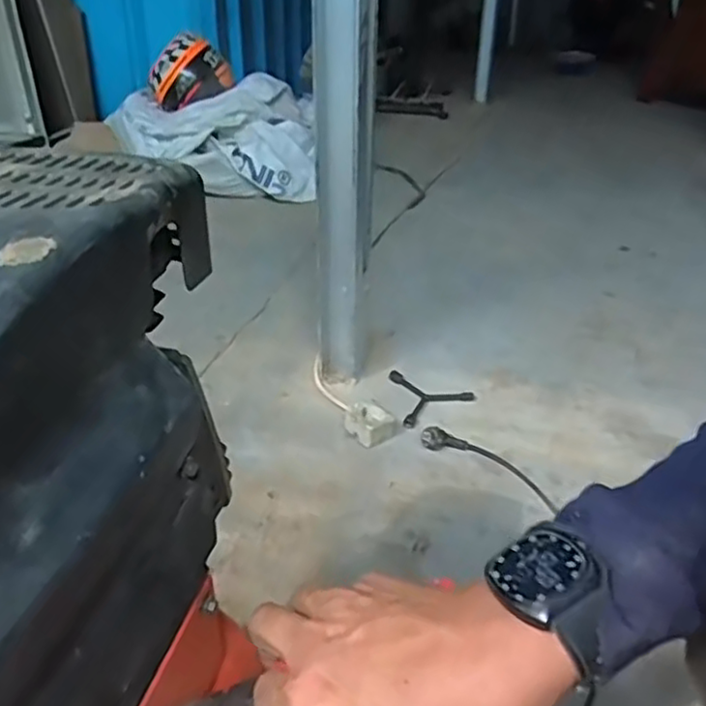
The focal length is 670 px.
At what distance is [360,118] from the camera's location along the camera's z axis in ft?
3.445

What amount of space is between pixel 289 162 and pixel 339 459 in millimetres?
1443

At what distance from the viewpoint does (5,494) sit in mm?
238

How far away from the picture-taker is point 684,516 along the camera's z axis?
274 mm

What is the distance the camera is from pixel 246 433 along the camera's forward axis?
3.603 feet

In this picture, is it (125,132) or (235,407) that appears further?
(125,132)

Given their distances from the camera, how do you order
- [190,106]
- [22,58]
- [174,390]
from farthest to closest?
[22,58] > [190,106] > [174,390]

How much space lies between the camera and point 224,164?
222.4cm

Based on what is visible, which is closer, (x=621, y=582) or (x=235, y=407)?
(x=621, y=582)

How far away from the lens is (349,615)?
0.292 m

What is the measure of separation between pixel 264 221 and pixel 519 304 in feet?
2.966

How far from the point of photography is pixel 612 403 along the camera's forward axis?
120.0 cm

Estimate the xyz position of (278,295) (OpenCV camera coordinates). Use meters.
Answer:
(-0.189, -0.145, 1.701)

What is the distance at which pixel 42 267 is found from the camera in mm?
257

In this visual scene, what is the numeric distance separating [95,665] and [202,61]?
91.93 inches

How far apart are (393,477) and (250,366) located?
0.415m

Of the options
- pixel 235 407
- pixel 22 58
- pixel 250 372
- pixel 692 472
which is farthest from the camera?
pixel 22 58

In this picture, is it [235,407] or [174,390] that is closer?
[174,390]

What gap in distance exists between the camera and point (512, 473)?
1.024 metres

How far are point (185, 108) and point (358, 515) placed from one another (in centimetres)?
173.4

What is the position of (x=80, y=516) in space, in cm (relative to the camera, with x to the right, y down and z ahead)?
(-10.6, 6.4, 26.1)

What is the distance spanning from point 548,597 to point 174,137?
2264 millimetres

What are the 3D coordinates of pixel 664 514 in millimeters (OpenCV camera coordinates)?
(129, 67, 279)
